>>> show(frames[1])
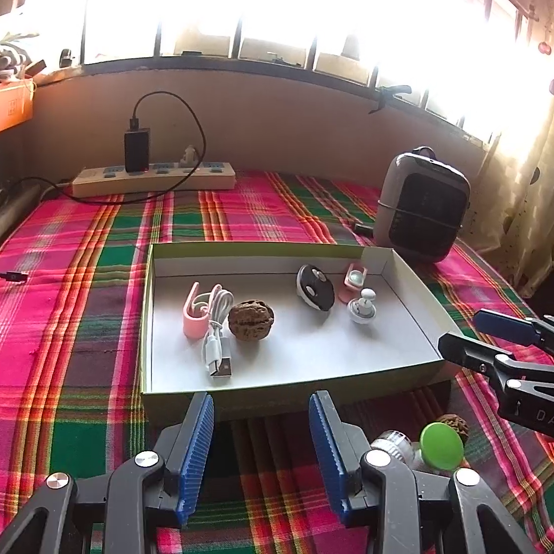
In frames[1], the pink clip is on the left.
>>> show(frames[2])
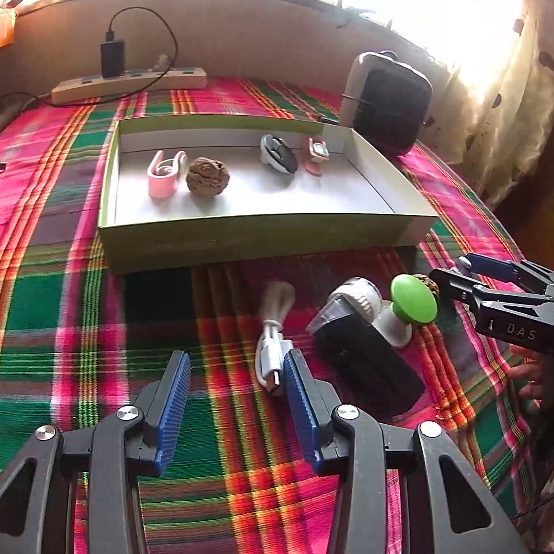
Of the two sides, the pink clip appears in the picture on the left.
